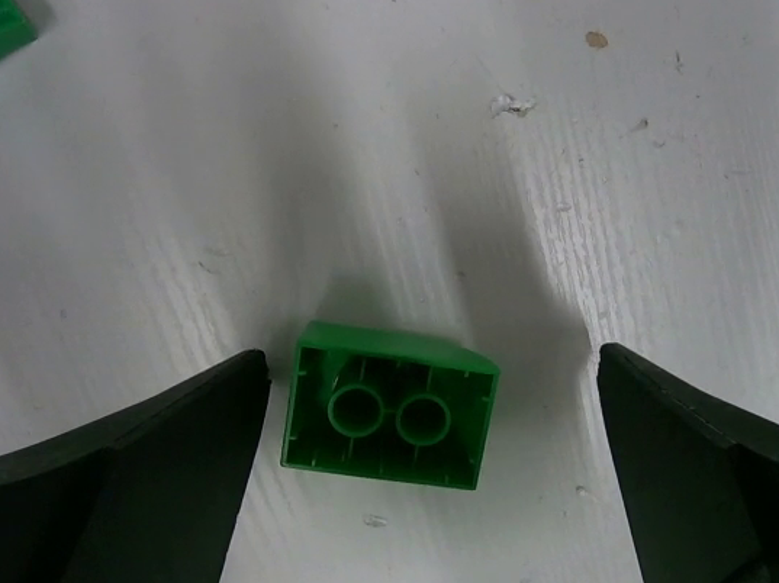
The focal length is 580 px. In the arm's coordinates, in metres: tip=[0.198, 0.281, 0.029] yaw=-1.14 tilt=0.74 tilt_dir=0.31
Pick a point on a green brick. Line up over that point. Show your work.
Green brick: at (386, 405)
Spot straight below the gripper: (432, 359)
Gap right in the picture ≈ -0.012 m
Gap up in the picture ≈ -0.008 m
Picture right, in the arm's axes = (cos(yaw), sin(yaw)) = (cos(-1.14), sin(-1.14)) = (0.418, -0.909)
Picture up, in the arm's axes = (-sin(yaw), cos(yaw)) = (0.909, 0.418)
Move = gap right × picture right + gap up × picture up = -0.012 × (0.418, -0.909) + (-0.008) × (0.909, 0.418) = (-0.012, 0.008) m
Target = tip + move = (0.198, 0.281) + (-0.012, 0.008) = (0.186, 0.289) m
Length of the move = √((-0.012)² + 0.008²) = 0.014 m
Lined up before moving (within 0.02 m)? 0.014 < 0.02, so yes
